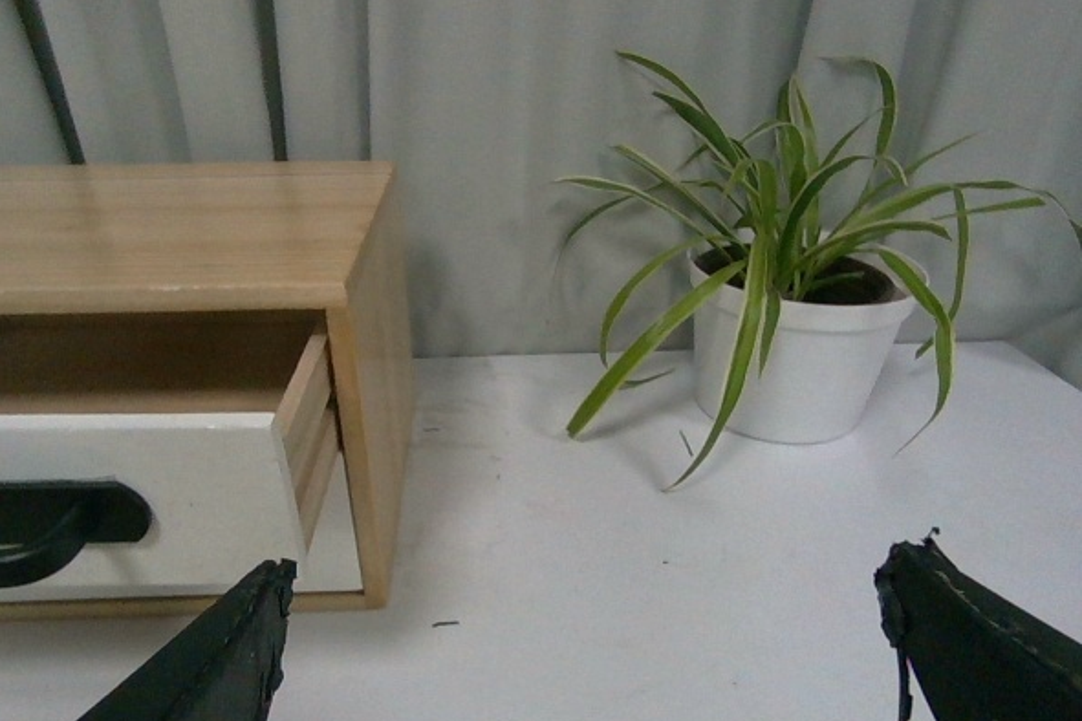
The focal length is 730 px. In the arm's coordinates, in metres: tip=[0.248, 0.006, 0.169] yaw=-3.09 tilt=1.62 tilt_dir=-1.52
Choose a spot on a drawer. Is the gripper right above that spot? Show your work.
Drawer: pixel (114, 495)
Spot straight below the gripper: below the image
Offset right in the image ≈ -0.148 m
Offset up in the image ≈ 0.140 m
Image right, in the arm's axes = (cos(yaw), sin(yaw)) = (cos(-3.09), sin(-3.09)) = (-0.999, -0.052)
Image up, in the arm's axes = (-sin(yaw), cos(yaw)) = (0.052, -0.999)
Move = offset right * image right + offset up * image up = -0.148 * (-0.999, -0.052) + 0.140 * (0.052, -0.999) = (0.155, -0.132) m
Target = tip + move = (0.248, 0.006) + (0.155, -0.132) = (0.403, -0.126) m
Distance to move = sqrt(0.155^2 + (-0.132)^2) = 0.204 m
Lined up (within 0.02 m)? 0.204 >= 0.02, so no
